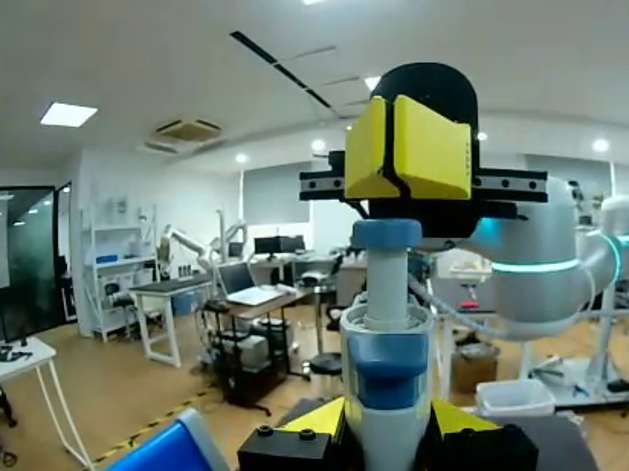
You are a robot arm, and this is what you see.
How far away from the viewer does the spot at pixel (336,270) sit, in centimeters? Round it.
265

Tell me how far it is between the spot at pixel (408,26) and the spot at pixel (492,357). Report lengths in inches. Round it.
97

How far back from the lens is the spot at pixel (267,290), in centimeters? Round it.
244

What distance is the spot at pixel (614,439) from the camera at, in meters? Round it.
0.95

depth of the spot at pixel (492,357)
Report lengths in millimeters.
1928

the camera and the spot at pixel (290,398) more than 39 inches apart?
yes

